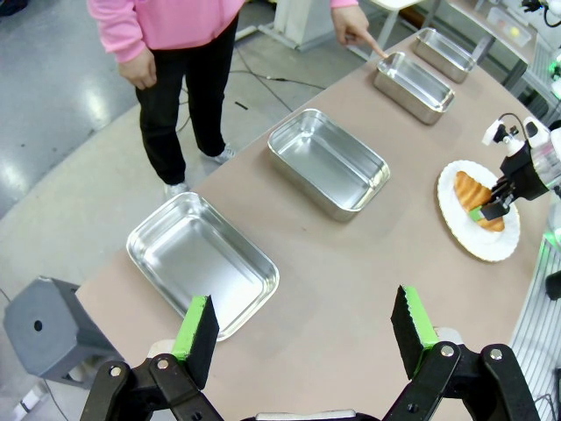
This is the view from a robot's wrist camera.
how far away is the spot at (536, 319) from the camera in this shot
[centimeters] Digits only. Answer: 56.8
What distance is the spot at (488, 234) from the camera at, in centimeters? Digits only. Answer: 52.6
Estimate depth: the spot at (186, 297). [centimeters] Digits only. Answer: 41.0
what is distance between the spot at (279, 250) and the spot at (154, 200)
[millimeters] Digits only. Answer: 1167
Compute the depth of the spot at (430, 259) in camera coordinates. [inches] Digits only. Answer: 19.5
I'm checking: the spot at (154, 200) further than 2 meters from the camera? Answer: no
